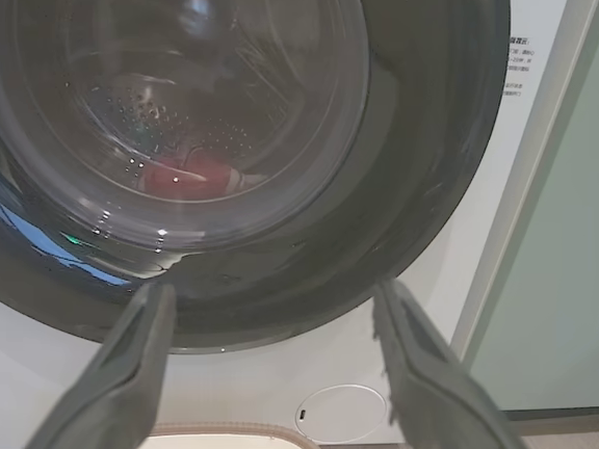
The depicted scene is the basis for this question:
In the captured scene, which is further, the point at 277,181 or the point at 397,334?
the point at 277,181

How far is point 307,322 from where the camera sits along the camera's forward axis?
19.05 inches

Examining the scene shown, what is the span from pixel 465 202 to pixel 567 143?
104 millimetres

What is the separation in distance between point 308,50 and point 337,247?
169 millimetres

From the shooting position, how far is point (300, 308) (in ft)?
1.57

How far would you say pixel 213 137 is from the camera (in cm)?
45.2

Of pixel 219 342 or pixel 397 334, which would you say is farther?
pixel 219 342

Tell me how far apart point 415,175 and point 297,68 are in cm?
13.0

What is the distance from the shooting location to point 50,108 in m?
0.42

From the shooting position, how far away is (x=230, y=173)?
465 millimetres

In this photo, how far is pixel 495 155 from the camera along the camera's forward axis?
460 millimetres

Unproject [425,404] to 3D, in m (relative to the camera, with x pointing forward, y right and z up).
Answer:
(0.078, 0.019, -0.028)

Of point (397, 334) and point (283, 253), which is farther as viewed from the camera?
point (283, 253)

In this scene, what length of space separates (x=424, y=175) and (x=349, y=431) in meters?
0.38

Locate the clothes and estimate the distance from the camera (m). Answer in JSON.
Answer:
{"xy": [191, 179], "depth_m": 0.469}

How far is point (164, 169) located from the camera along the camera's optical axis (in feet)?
1.53

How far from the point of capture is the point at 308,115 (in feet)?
1.42

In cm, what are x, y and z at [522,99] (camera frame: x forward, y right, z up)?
(43.5, 18.7, 10.5)
